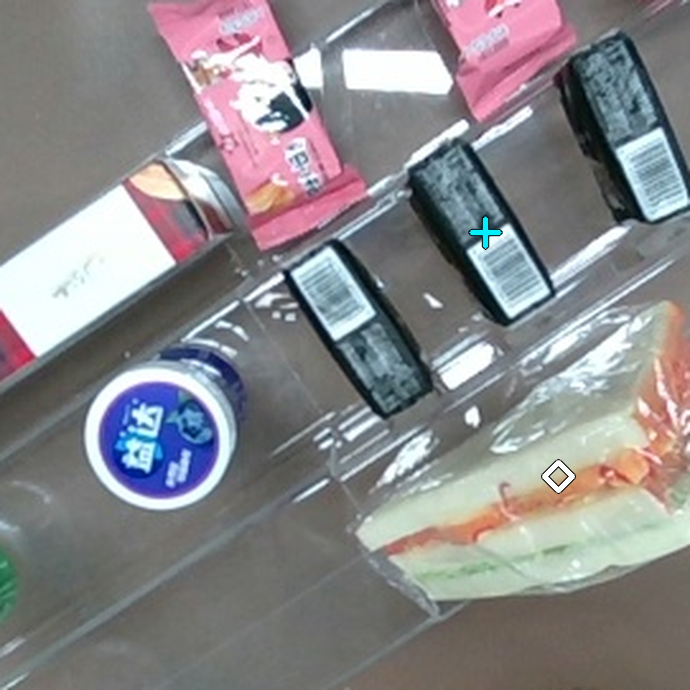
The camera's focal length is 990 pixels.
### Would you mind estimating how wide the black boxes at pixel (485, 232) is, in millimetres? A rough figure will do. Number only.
32

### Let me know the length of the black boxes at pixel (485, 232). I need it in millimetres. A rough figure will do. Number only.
72

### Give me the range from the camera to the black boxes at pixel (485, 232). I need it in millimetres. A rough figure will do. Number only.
384

